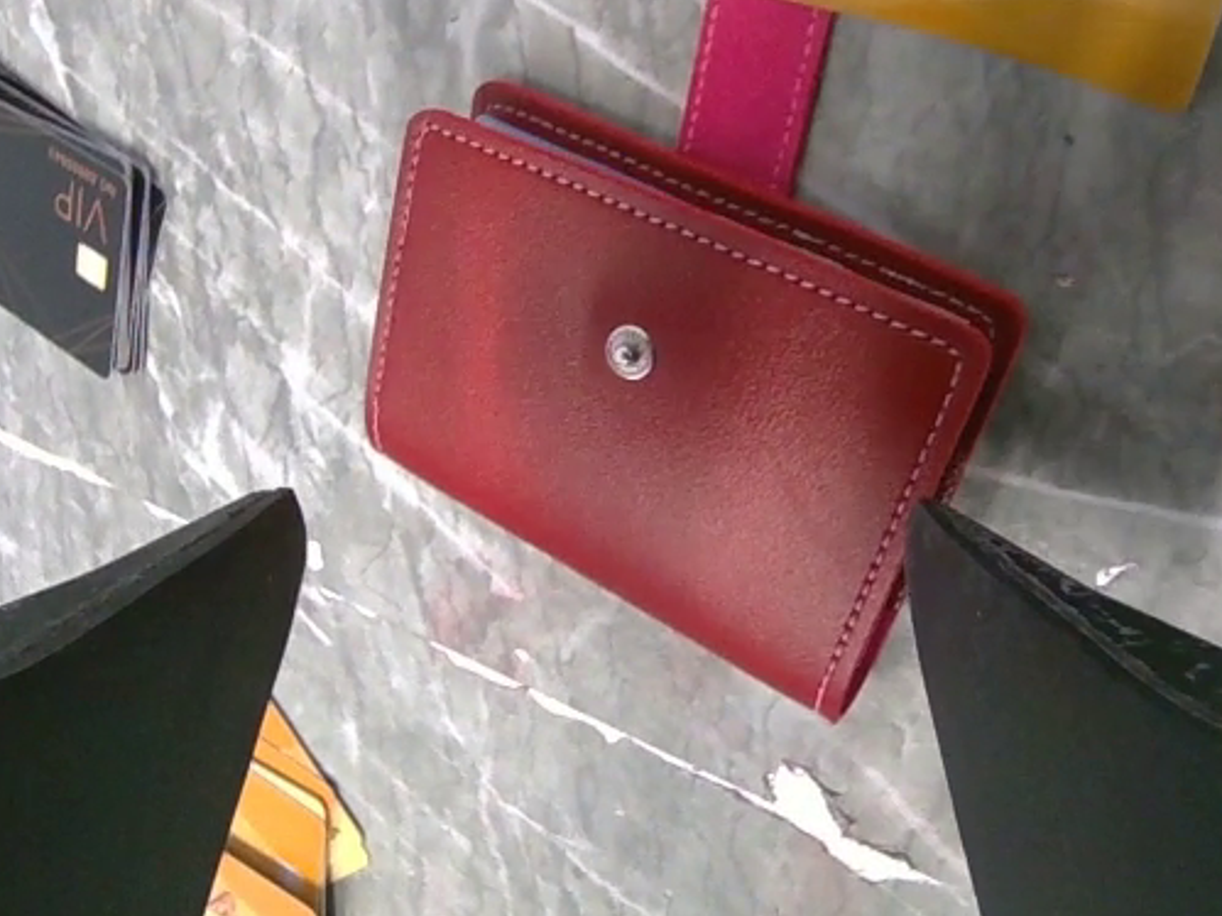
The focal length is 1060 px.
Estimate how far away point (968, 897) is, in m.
0.185
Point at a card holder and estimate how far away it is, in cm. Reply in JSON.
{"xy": [686, 375], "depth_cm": 16.8}
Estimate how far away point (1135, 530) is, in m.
0.159
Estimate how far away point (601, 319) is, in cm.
17.4
